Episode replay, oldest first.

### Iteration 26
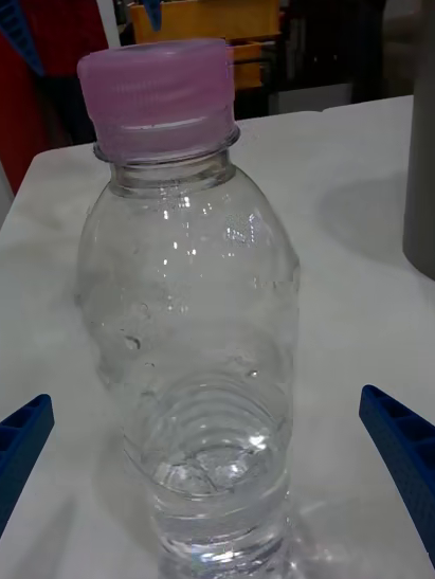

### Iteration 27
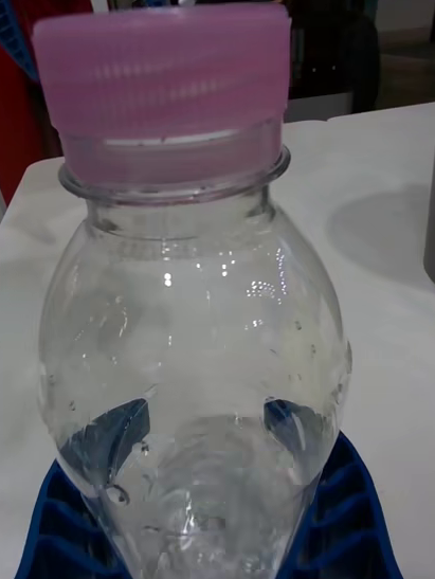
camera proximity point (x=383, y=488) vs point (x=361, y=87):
point (x=383, y=488)
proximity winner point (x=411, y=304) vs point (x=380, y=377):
point (x=380, y=377)
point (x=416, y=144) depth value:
26.8 inches
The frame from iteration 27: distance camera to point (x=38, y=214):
21.7 inches
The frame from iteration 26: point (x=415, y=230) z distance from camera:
14.5 inches
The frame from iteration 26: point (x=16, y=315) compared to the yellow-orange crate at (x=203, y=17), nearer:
point (x=16, y=315)
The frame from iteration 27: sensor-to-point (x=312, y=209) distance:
19.9 inches
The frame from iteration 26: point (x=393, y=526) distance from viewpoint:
8.2 inches
